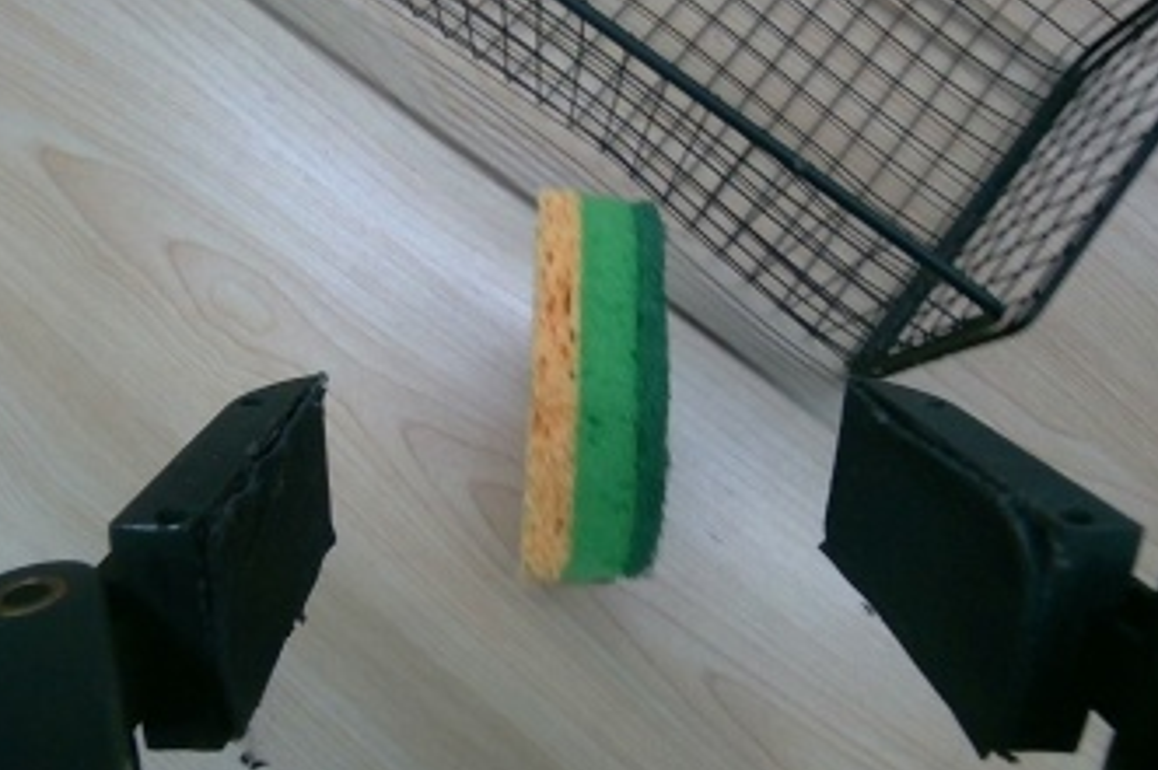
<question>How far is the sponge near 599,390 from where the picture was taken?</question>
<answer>approx. 13.7 centimeters</answer>
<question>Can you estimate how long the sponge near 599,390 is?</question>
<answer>approx. 7.6 centimeters</answer>
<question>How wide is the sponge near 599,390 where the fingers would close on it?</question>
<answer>approx. 2.4 centimeters</answer>
